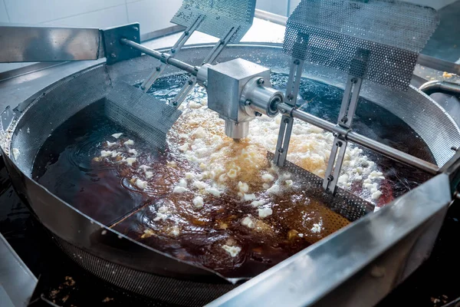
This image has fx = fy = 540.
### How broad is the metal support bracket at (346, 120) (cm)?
3.0 cm

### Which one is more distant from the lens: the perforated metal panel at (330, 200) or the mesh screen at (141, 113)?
the mesh screen

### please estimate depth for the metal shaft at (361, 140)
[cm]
110.7 cm

